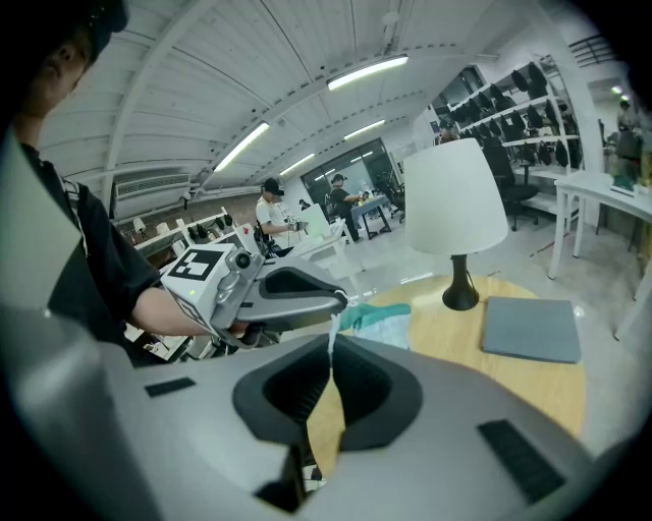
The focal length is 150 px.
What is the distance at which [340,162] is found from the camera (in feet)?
14.320

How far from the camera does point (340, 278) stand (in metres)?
2.285

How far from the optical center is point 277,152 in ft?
11.129

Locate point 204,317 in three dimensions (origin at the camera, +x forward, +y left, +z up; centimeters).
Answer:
(11.7, 12.4, -5.7)

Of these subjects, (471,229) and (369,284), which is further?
(369,284)

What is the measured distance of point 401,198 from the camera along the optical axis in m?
3.040

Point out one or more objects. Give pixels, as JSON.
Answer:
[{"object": "thin white strip", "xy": [331, 329]}, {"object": "floppy teal fabric pouch", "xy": [385, 324]}]

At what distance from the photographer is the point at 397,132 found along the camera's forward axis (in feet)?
12.969

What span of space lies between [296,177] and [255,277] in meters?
5.215

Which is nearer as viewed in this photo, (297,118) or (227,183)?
(297,118)

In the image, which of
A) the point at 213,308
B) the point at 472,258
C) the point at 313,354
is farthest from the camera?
the point at 472,258

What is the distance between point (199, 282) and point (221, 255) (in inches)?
1.70

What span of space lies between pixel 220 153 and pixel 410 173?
348.7cm

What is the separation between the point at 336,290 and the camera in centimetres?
14.4

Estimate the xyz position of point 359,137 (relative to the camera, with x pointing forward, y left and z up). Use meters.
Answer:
(4.092, -0.832, 3.843)

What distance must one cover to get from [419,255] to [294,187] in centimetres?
428.4

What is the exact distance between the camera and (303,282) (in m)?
0.169

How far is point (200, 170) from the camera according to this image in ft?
7.015
